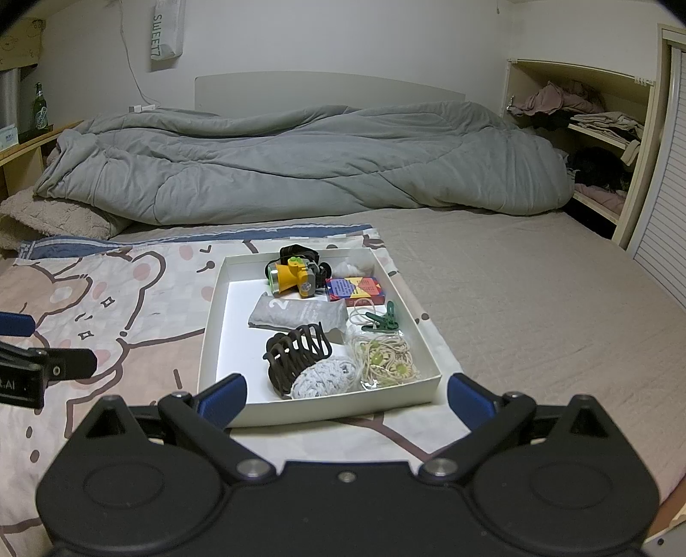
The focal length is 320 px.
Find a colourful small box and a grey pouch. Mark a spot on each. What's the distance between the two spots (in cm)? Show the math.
Colourful small box: pixel (353, 288), depth: about 52.6 cm
Grey pouch: pixel (272, 312), depth: about 46.4 cm
Difference in the image plane: about 12.6 cm
Depth difference = 52.6 - 46.4 = 6.2 cm
Total distance = sqrt(difference in the image plane^2 + depth difference^2) = sqrt(12.6^2 + 6.2^2) = 14.0 cm
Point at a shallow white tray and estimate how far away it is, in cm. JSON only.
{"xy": [232, 345], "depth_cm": 42.6}
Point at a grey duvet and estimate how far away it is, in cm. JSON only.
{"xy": [160, 167], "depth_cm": 73.4}
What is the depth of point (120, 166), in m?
0.66
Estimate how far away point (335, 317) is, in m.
0.47
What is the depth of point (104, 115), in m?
0.76
